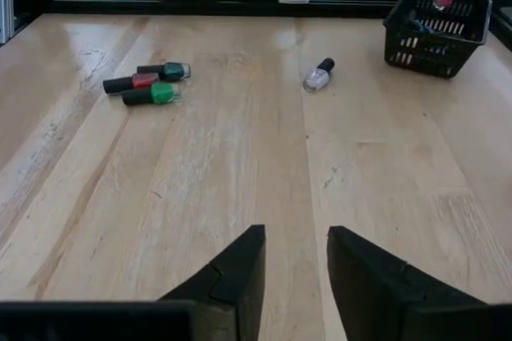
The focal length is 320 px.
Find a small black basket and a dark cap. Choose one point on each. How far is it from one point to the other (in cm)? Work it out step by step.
Small black basket: pixel (431, 50), depth ≈ 37.3 cm
Dark cap: pixel (138, 96), depth ≈ 35.2 cm
Difference in the image plane ≈ 33.8 cm
Depth difference = 37.3 - 35.2 = 2.1 cm
Total distance = √(difference in the image plane² + depth difference²) = √(33.8² + 2.1²) = 33.9 cm
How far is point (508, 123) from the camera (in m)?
0.342
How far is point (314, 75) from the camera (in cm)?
37.8
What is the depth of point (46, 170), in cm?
29.0
